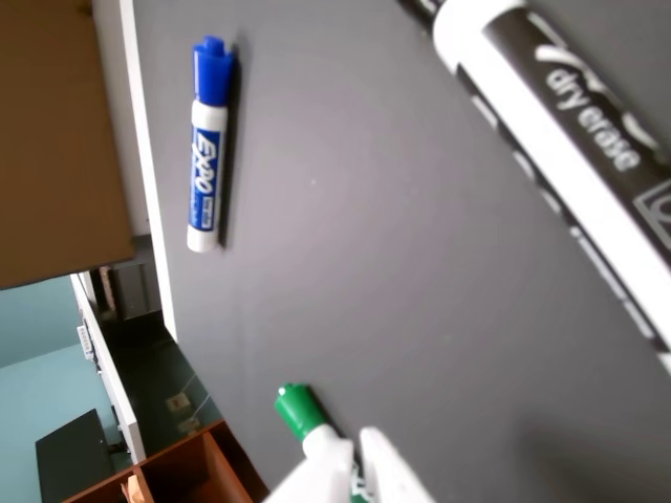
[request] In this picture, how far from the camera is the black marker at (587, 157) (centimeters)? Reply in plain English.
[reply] The distance between the lens and the black marker at (587, 157) is 6.1 cm.
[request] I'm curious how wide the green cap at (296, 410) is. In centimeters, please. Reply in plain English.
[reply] The real-world width of the green cap at (296, 410) is close to 1.9 cm.
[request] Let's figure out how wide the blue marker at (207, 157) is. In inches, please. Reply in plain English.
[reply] The estimated width of the blue marker at (207, 157) is 0.7 in.
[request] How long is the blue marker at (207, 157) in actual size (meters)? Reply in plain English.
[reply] The maximum extent of the blue marker at (207, 157) is roughly 0.123 m.
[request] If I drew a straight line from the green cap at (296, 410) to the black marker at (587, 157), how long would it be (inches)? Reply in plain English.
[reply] The 3D distance between the green cap at (296, 410) and the black marker at (587, 157) comes to 6.4 in.
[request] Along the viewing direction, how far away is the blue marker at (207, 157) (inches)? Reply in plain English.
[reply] Seen from the camera, the blue marker at (207, 157) lies at a depth of 7.7 in.
